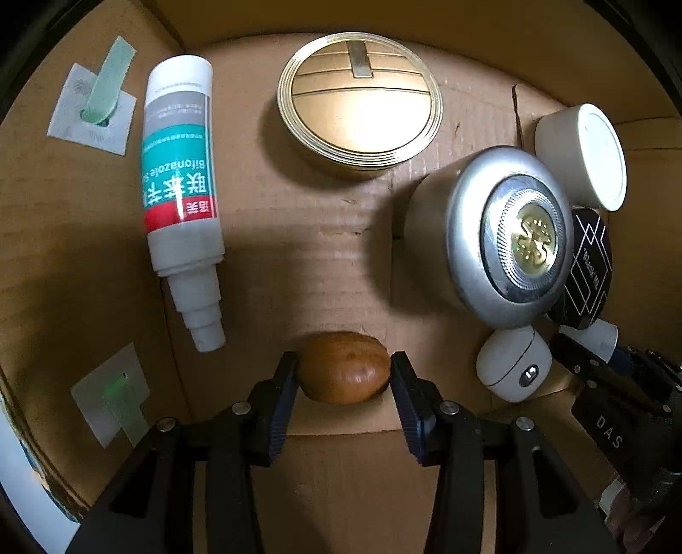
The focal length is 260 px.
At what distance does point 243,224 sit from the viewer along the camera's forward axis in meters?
0.10

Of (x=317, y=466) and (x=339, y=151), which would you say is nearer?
(x=339, y=151)

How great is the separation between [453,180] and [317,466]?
5.74 inches

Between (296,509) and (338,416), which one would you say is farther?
(338,416)

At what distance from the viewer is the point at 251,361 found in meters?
0.12

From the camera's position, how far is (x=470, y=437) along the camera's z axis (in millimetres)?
57

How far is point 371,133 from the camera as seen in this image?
0.236ft

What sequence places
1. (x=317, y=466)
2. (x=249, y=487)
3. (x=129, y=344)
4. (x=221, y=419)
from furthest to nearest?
1. (x=317, y=466)
2. (x=129, y=344)
3. (x=221, y=419)
4. (x=249, y=487)

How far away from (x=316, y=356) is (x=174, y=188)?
3.23 inches

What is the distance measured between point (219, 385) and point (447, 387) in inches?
4.88

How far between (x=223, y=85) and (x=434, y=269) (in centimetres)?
11.9

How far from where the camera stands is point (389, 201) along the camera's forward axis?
105mm

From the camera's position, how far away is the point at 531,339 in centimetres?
10.8

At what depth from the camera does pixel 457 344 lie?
125 mm

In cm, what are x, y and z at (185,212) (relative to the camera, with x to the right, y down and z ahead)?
(-5.4, -2.5, 7.5)

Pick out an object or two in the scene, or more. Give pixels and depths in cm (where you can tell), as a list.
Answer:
- gold ribbed tin (360, 102): 6.8 cm
- white earbud case (511, 364): 10.9 cm
- white jar (584, 155)
- cardboard box (333, 238): 10.6 cm
- white spray bottle (181, 179): 7.2 cm
- silver round tin (489, 235): 6.2 cm

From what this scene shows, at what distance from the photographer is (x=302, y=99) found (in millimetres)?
67

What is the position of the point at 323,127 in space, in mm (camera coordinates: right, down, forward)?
(-6, -49, 70)
